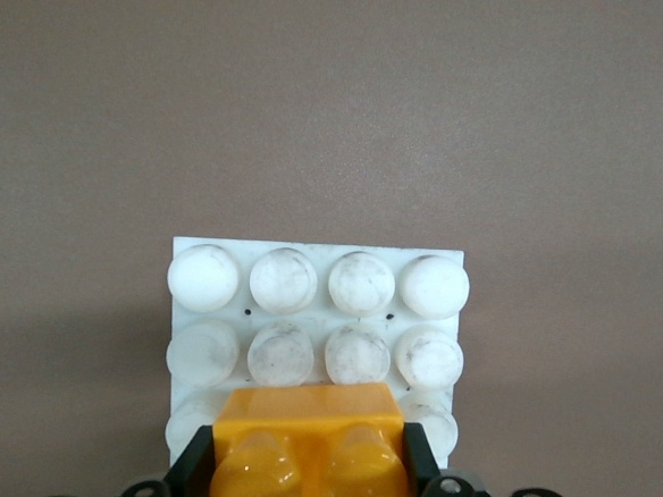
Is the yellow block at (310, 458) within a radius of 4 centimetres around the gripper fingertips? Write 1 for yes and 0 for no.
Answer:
1
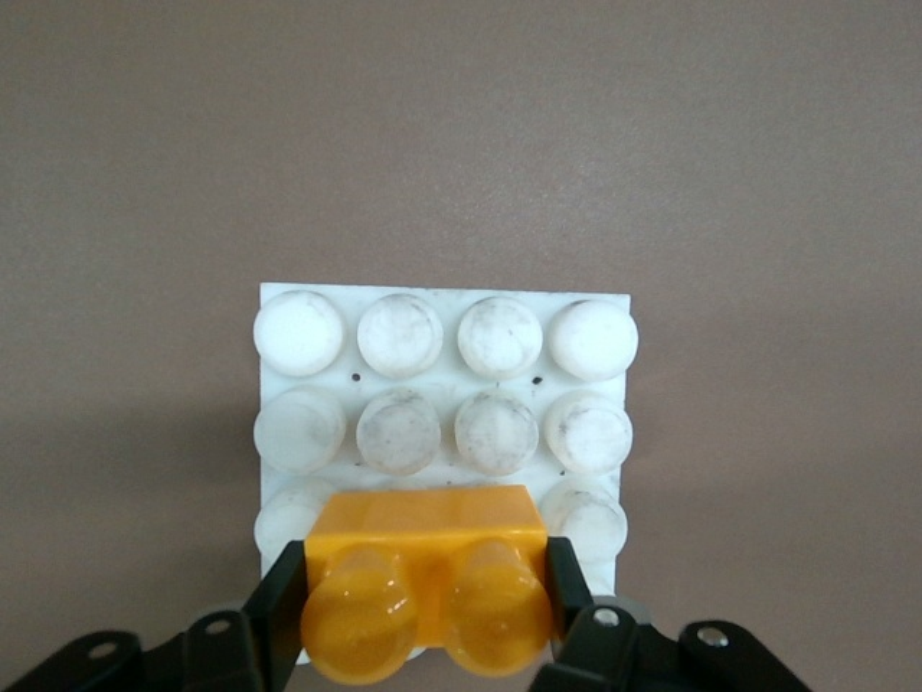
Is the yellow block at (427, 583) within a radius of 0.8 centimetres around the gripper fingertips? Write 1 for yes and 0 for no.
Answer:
0
